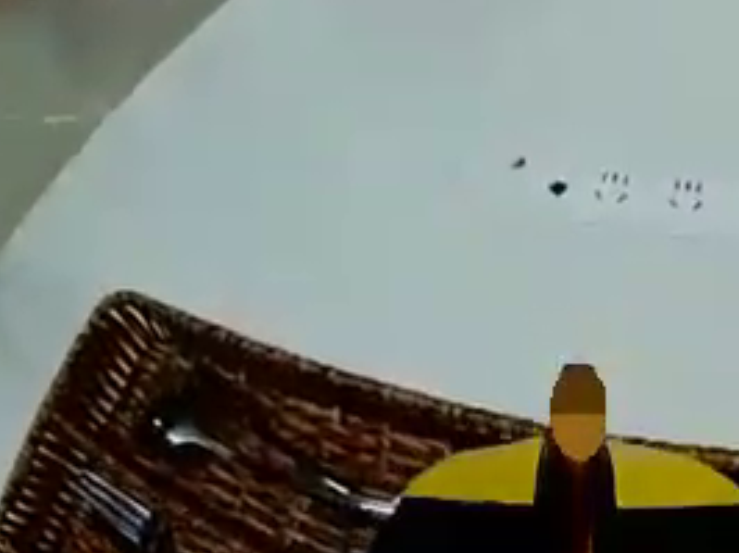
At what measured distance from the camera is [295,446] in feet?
0.90

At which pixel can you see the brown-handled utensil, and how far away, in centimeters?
(576, 409), 11.4 centimeters

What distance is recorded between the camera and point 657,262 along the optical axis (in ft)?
0.88

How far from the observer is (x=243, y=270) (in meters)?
0.37

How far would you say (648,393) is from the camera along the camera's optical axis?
0.23 meters

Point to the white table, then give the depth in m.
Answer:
(479, 62), 0.417 m

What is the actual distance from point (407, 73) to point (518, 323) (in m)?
0.24

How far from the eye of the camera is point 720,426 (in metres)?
0.21

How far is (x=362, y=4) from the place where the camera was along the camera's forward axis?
543 mm

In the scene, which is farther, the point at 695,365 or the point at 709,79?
the point at 709,79

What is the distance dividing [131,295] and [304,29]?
0.35m

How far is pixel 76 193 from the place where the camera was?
0.51 m

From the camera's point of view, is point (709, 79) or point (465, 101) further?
point (465, 101)

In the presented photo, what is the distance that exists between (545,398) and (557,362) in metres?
0.02

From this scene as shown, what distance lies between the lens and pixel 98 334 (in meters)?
0.31

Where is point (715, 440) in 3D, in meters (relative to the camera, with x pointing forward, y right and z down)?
(0.207, 0.136, 0.074)

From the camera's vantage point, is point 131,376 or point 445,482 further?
point 131,376

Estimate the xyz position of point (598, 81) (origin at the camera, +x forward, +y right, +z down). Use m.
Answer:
(0.360, 0.152, -0.132)

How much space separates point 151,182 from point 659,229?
39.2 cm

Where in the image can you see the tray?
(62, 507)
